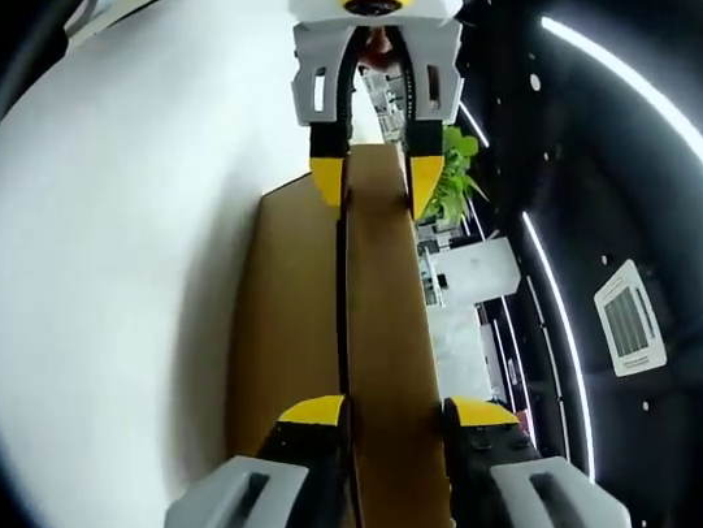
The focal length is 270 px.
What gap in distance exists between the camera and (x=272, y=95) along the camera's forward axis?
0.323 meters

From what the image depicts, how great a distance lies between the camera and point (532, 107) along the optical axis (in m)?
2.800

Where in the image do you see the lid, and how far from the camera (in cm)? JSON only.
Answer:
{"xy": [386, 297], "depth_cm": 14.1}

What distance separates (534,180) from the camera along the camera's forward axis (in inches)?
133.96

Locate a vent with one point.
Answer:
[626, 319]

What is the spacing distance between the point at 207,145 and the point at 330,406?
0.220 metres

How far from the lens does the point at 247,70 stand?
0.268 m

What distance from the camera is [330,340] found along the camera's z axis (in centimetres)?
15.1

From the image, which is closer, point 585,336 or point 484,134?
point 585,336

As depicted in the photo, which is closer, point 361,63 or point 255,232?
point 361,63

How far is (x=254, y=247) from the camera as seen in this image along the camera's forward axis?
231 mm

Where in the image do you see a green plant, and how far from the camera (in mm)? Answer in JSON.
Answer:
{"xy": [451, 186], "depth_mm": 721}

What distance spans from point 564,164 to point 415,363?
3.849 m

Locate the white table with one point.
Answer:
(107, 245)

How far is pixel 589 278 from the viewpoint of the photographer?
249.2 centimetres

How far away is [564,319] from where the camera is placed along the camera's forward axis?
123.85 inches

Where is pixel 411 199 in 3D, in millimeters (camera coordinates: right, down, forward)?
(39, -43, 177)

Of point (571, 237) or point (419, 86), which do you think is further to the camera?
point (571, 237)

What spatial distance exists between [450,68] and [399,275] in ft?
0.418

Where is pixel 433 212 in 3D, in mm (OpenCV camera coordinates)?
(242, -155, 783)

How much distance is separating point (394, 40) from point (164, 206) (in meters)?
0.179
